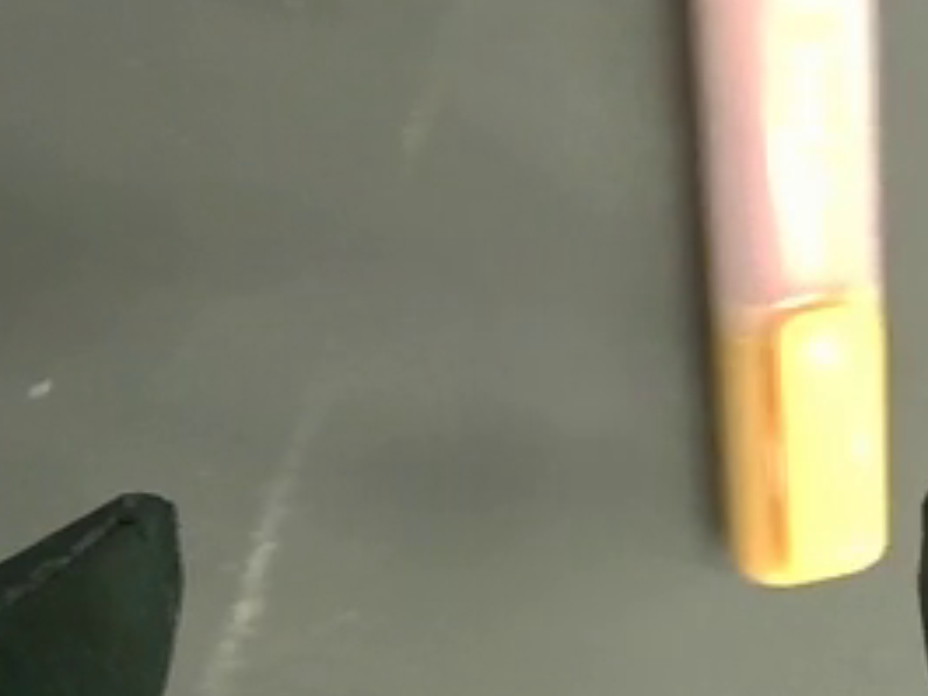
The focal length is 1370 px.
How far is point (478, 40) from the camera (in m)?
0.180
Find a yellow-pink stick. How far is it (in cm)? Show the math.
Position in the image: (786, 159)
Opposite edges: (699, 160), (881, 155)
Apparent size = sqrt((881 - 699)^2 + (160 - 155)^2) = 182 px
True size ≈ 2.5 cm
Distance from the camera = focal length * true size / apparent size = 1370 * 2.5 / 182 = 18.8 cm
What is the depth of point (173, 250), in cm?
18.1
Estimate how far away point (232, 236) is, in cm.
18.2
